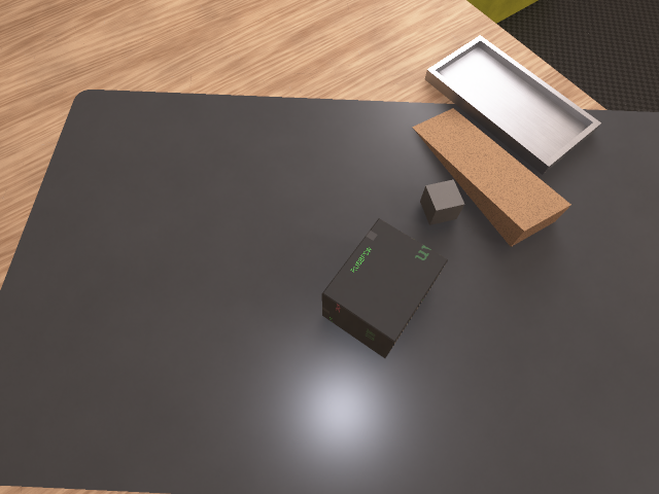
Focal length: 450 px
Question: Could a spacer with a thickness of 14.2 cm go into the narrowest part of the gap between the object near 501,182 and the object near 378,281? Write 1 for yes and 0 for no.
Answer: 0

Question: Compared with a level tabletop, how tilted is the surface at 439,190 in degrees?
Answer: 0

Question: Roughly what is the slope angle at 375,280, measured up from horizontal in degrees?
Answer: 0

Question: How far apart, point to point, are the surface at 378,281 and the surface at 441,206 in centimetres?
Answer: 10.5

